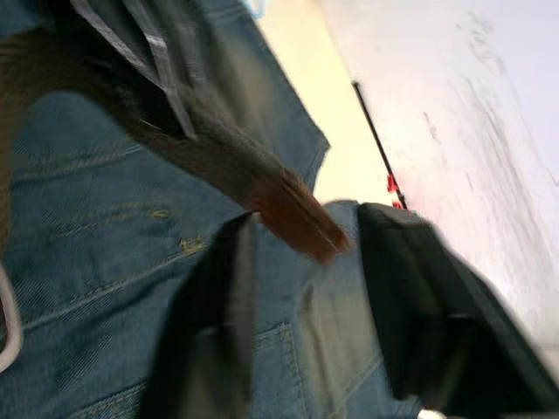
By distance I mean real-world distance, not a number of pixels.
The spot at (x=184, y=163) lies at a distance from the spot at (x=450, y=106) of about 25.0 in.
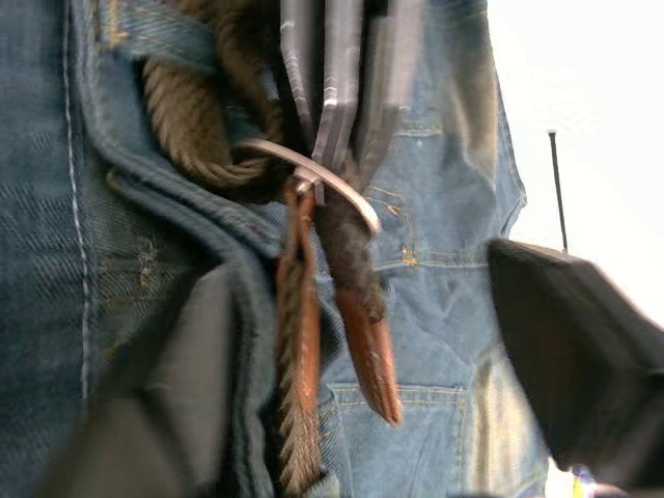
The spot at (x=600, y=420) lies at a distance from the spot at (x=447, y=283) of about 8.1 in.
